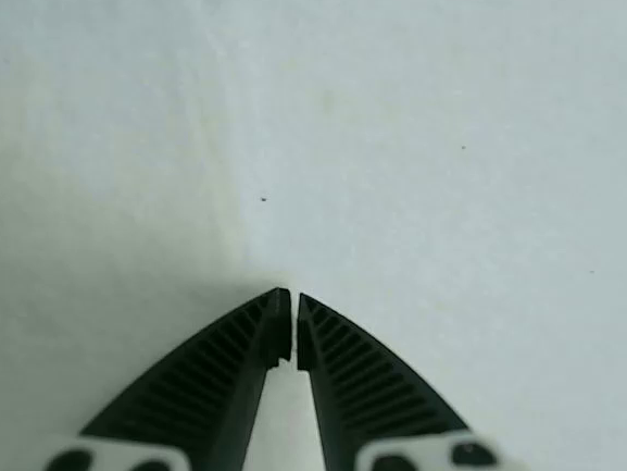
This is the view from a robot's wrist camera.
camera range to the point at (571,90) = 13.8 centimeters
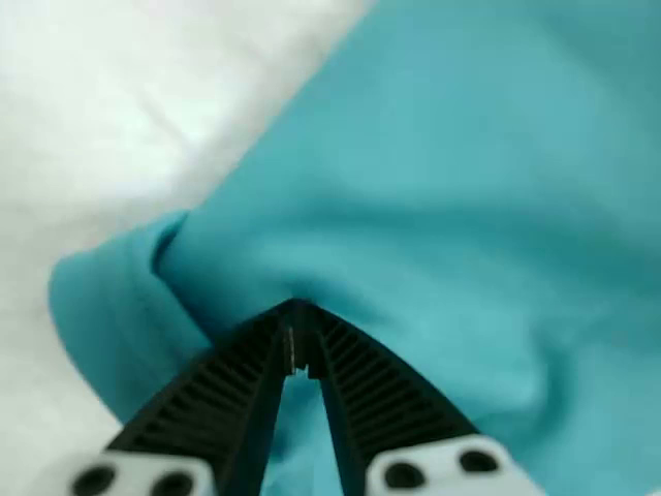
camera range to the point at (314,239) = 11.9 centimeters
